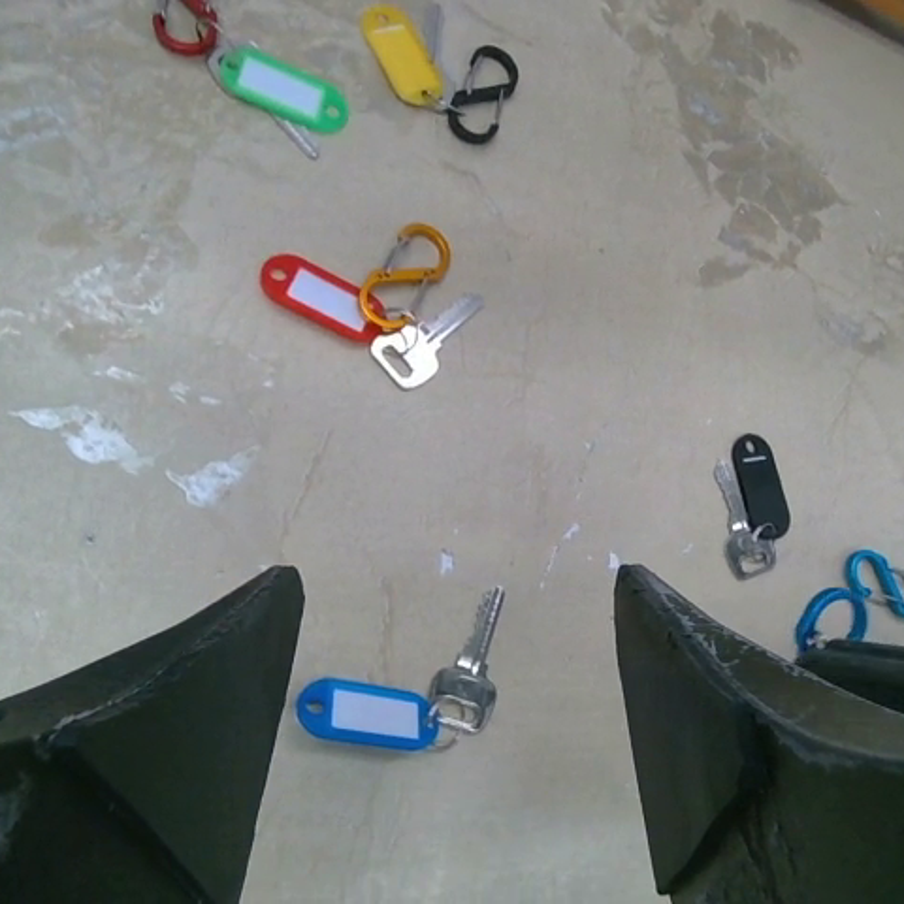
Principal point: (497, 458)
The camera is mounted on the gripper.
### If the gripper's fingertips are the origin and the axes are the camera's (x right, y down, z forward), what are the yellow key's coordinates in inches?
-1.4, -7.9, 6.1

